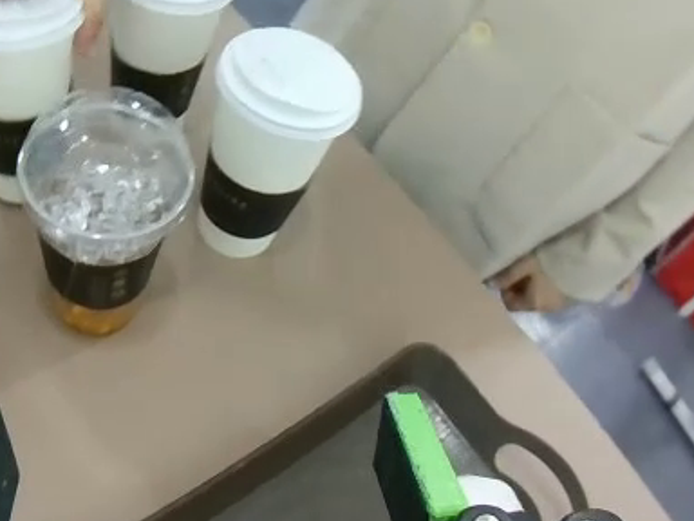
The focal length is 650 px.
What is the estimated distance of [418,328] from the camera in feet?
1.678

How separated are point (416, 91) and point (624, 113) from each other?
19.8 centimetres

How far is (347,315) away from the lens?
1.621 ft

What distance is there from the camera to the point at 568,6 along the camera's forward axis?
463 millimetres

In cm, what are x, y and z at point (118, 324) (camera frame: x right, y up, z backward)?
(-14.8, -4.3, -40.9)

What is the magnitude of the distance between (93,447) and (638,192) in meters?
0.508

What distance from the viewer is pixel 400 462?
0.393 feet

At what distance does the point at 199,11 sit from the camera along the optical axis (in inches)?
15.67

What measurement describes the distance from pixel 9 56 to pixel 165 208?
125mm

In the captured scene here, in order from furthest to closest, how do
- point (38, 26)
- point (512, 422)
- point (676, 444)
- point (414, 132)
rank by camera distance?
point (676, 444), point (414, 132), point (512, 422), point (38, 26)

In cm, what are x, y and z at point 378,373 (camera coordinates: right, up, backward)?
(2.2, -7.7, -44.3)

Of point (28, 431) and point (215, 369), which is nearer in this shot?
point (28, 431)

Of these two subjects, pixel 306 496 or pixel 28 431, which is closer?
pixel 28 431

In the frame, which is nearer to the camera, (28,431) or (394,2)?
(28,431)

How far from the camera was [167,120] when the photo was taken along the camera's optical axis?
1.037 feet

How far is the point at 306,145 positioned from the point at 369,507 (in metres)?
0.237

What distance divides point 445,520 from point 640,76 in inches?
17.94

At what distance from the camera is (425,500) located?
0.343 feet

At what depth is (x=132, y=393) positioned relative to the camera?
40.2cm

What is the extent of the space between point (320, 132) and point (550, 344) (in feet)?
5.183

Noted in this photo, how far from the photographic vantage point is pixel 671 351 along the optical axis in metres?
1.973

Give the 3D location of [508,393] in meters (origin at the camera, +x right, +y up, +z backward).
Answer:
(0.130, -0.106, -0.509)

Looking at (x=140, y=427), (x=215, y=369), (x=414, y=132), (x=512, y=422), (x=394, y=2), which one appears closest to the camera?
(x=140, y=427)
